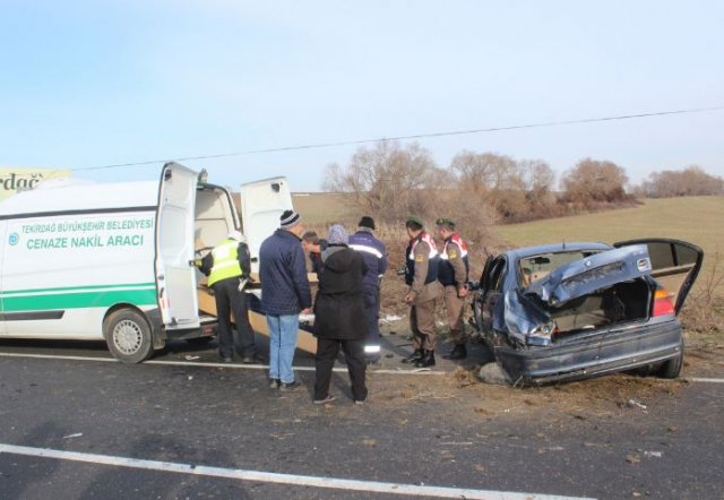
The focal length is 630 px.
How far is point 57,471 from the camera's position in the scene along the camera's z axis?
4.43m

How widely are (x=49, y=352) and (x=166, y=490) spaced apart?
5885 mm

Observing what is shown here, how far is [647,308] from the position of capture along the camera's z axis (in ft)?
19.1

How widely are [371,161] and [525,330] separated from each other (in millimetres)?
34190

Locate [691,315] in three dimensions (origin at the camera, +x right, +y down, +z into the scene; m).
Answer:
(4.86, 0.96, 9.25)

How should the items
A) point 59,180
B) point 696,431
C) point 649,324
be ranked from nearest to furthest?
point 696,431 → point 649,324 → point 59,180

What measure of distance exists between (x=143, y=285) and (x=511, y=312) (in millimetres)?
4453

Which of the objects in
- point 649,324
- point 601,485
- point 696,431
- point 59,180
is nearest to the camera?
point 601,485

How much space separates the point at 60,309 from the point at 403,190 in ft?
96.2

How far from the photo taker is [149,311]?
7695 millimetres

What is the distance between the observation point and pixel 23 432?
210 inches

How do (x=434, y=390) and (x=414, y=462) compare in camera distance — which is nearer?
(x=414, y=462)

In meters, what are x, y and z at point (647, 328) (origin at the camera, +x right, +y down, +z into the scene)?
(2.56, 0.70, 5.62)

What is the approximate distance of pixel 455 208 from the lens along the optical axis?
89.4 feet

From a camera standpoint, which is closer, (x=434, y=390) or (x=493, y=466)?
(x=493, y=466)

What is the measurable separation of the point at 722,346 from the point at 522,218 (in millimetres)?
55284

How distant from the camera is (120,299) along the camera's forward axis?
780 centimetres

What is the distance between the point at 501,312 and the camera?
244 inches

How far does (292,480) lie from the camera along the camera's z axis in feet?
13.6

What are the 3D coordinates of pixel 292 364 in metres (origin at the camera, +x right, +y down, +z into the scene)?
(-0.79, 1.31, 7.16)

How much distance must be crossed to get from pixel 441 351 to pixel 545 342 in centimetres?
289

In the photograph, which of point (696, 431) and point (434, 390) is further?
point (434, 390)

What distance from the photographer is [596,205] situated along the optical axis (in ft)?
251
